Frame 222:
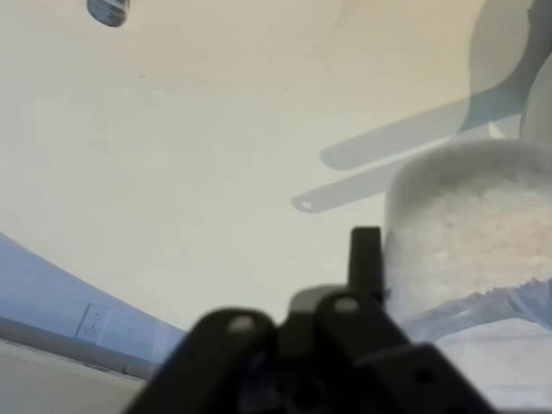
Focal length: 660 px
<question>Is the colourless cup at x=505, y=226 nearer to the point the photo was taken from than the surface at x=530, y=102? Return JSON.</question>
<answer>{"answer": true}</answer>
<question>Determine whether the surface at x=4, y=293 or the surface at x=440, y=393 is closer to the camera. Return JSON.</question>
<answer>{"answer": "surface at x=440, y=393"}</answer>
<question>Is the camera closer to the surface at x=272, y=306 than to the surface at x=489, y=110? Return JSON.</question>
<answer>{"answer": false}</answer>
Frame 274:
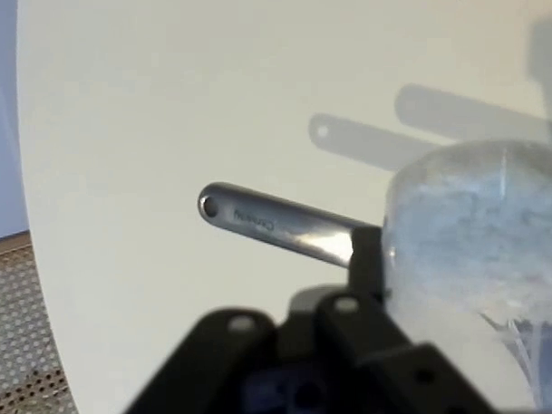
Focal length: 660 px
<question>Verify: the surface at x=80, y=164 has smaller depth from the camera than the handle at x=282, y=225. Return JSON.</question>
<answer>{"answer": false}</answer>
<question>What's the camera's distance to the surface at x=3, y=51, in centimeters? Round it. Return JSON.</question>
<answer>{"answer_cm": 219}</answer>
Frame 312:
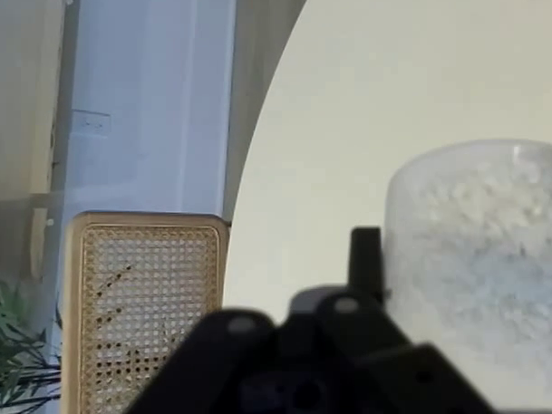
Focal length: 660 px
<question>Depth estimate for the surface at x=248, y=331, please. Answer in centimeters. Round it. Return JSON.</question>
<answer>{"answer_cm": 12}</answer>
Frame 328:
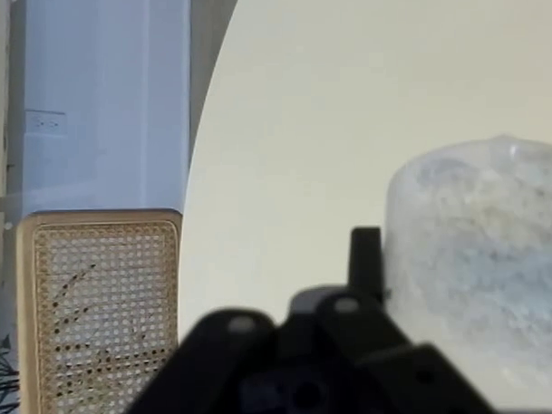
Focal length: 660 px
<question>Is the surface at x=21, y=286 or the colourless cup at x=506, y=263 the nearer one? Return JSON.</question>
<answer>{"answer": "colourless cup at x=506, y=263"}</answer>
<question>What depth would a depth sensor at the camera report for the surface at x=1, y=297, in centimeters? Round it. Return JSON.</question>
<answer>{"answer_cm": 199}</answer>
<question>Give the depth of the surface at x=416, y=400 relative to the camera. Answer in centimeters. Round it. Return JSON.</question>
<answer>{"answer_cm": 9}</answer>
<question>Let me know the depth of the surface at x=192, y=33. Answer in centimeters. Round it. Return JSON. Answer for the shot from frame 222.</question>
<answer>{"answer_cm": 38}</answer>
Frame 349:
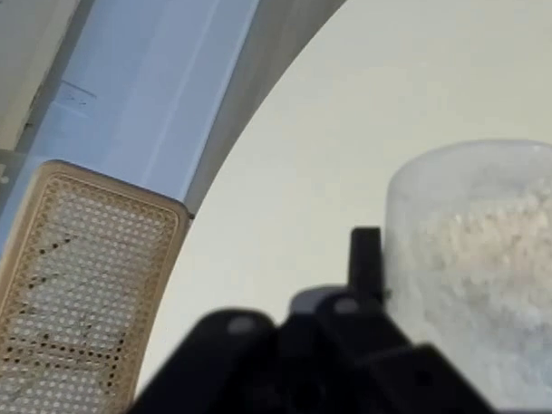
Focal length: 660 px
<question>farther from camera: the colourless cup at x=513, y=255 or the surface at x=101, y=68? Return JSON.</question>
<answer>{"answer": "surface at x=101, y=68"}</answer>
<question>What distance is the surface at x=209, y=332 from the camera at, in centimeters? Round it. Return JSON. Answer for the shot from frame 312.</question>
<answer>{"answer_cm": 12}</answer>
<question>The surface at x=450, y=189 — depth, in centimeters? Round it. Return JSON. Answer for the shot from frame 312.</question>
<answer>{"answer_cm": 16}</answer>
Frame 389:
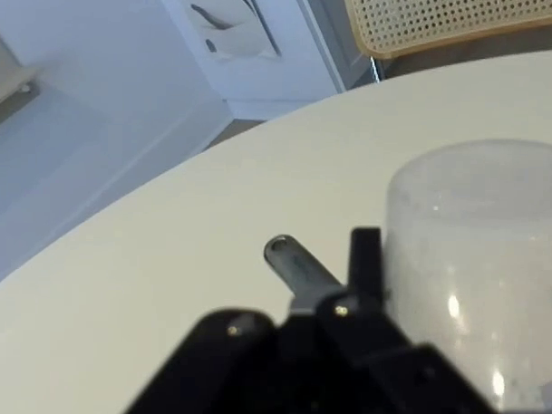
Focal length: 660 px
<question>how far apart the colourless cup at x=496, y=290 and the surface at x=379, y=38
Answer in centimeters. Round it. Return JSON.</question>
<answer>{"answer_cm": 116}</answer>
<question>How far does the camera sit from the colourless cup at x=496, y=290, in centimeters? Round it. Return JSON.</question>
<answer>{"answer_cm": 15}</answer>
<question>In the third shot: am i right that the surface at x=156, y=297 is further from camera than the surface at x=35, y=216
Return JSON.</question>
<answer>{"answer": false}</answer>
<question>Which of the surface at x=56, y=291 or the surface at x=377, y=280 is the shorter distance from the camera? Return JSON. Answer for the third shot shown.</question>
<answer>{"answer": "surface at x=377, y=280"}</answer>
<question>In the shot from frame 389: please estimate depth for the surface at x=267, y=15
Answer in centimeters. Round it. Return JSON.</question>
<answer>{"answer_cm": 222}</answer>
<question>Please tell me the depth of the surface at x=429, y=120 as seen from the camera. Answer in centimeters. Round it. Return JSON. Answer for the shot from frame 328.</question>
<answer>{"answer_cm": 57}</answer>
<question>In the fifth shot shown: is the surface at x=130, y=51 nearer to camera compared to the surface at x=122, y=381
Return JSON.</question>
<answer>{"answer": false}</answer>
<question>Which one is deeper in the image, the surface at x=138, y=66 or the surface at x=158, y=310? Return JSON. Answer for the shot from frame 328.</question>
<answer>{"answer": "surface at x=138, y=66"}</answer>
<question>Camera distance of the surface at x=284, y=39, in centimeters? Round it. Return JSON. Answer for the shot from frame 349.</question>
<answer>{"answer_cm": 226}</answer>
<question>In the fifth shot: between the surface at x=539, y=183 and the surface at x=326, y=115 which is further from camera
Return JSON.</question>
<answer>{"answer": "surface at x=326, y=115"}</answer>
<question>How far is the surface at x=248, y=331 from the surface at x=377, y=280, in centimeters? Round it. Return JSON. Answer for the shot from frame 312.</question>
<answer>{"answer_cm": 3}</answer>
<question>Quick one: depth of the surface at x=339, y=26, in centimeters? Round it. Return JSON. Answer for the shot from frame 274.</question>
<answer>{"answer_cm": 44}</answer>
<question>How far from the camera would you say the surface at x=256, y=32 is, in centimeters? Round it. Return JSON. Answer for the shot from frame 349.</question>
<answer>{"answer_cm": 241}</answer>
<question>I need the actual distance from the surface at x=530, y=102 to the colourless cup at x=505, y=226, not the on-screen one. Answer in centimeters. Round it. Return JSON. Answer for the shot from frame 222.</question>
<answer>{"answer_cm": 16}</answer>
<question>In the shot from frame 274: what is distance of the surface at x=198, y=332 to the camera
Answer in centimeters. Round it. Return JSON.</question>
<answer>{"answer_cm": 12}</answer>
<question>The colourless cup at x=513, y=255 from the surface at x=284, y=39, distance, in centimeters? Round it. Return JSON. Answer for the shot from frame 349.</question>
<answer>{"answer_cm": 219}</answer>
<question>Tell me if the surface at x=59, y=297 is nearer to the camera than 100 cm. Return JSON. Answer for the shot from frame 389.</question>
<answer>{"answer": true}</answer>
